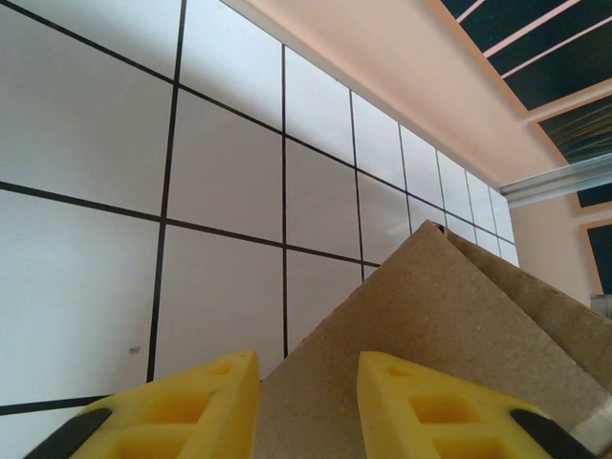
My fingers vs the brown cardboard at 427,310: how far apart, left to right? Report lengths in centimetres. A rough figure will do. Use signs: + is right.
3
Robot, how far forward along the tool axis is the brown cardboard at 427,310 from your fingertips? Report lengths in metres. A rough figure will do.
0.01
